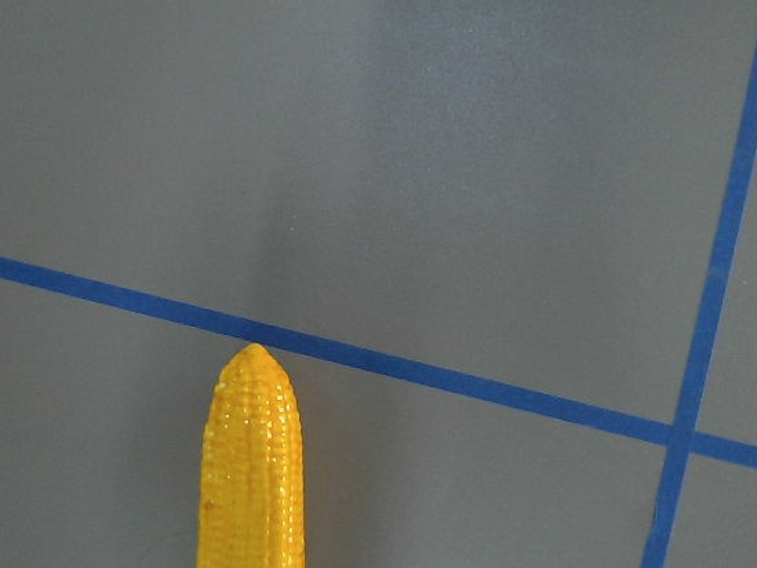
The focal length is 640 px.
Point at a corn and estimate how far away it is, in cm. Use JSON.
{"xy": [251, 548], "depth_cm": 25.8}
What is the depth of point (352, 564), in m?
0.295
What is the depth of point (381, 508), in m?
0.296
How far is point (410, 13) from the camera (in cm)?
30.7
